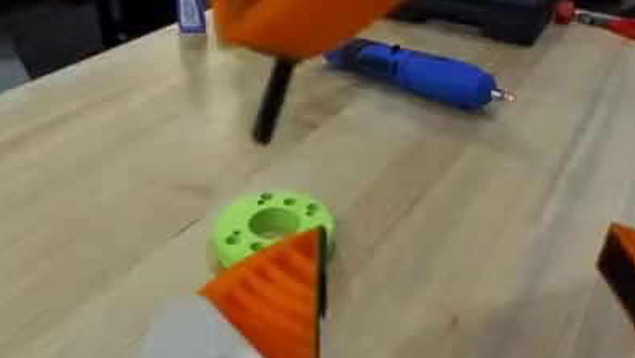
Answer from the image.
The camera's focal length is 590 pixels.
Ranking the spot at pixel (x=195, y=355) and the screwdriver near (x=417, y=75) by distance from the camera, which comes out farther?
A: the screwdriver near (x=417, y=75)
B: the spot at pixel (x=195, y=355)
A
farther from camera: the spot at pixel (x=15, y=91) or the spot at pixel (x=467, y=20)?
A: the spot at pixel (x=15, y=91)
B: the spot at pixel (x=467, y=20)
B
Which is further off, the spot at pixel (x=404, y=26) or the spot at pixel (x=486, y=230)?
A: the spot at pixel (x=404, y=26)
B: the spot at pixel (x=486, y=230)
A
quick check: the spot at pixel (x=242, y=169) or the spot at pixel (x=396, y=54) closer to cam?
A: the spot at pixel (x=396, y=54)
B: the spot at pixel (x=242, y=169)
B
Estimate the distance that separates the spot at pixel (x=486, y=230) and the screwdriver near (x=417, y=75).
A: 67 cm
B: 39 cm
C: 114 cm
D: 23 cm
D
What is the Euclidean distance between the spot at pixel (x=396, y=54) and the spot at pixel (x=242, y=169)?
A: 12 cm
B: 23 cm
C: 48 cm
B
